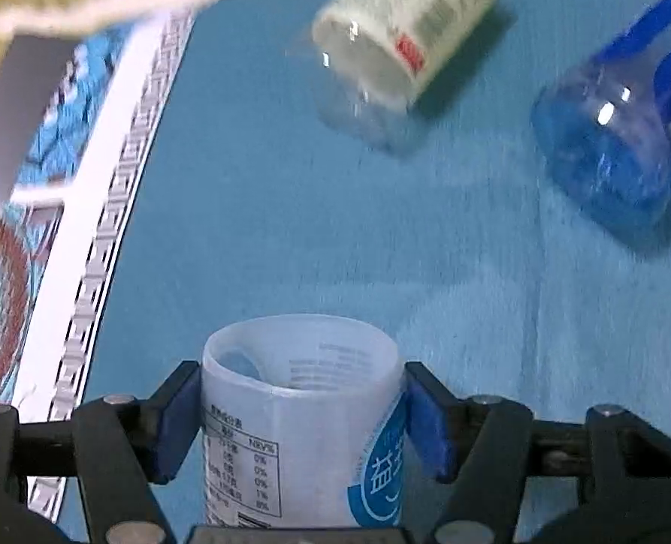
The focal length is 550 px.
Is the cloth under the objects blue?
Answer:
Yes, it is
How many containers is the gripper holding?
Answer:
One
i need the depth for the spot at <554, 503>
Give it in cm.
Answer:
The depth is 16.9 cm.
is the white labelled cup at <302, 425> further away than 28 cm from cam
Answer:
No.
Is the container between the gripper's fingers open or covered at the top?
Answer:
Open
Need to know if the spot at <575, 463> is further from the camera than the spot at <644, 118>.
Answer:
No.
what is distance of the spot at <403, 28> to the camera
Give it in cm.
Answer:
22.5 cm from the camera.
